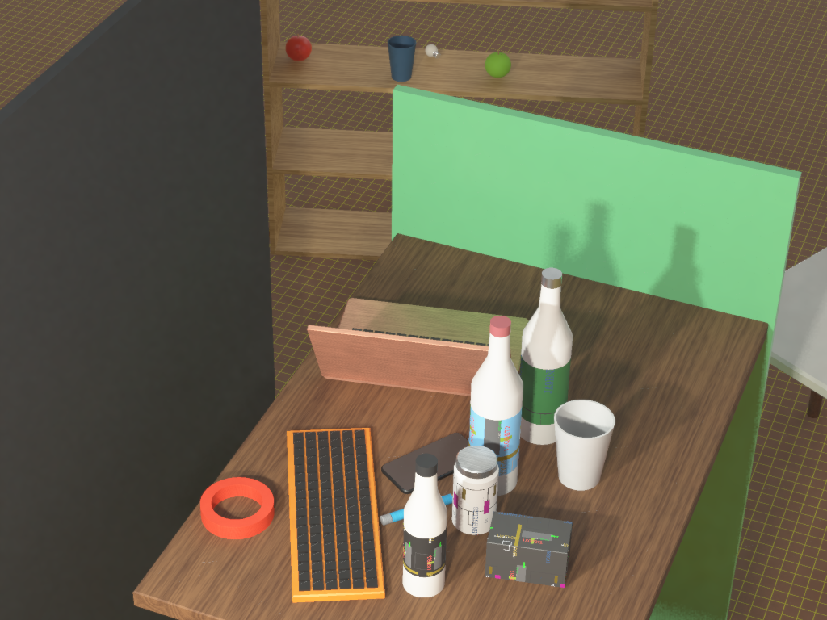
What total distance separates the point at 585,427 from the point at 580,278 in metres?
0.487

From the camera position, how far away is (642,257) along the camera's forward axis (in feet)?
10.299

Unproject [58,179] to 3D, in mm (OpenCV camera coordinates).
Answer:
(-515, -189, 2661)

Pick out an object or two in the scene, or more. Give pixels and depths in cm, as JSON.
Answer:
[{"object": "laptop", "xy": [409, 353], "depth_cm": 282.1}]

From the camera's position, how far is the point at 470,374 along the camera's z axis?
2861mm

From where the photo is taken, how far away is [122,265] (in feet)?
9.577

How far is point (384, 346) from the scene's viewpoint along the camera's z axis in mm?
2813

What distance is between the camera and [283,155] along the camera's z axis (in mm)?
4524

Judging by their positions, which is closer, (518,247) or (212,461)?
(518,247)

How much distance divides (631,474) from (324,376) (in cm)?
52.9

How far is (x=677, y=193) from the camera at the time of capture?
3.040 metres

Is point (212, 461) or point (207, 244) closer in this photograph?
point (207, 244)

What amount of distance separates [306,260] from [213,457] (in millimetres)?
1213

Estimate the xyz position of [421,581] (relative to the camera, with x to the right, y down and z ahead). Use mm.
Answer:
(11, 381, 2571)

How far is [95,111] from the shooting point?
2717 millimetres

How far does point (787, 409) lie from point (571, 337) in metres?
1.540

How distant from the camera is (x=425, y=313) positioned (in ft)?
10.183

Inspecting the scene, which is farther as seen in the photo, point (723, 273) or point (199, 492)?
point (199, 492)
